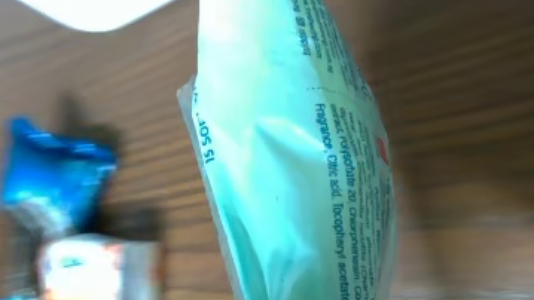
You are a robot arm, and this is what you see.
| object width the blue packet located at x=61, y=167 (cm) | 4.6 |
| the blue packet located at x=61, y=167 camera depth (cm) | 23.9 |
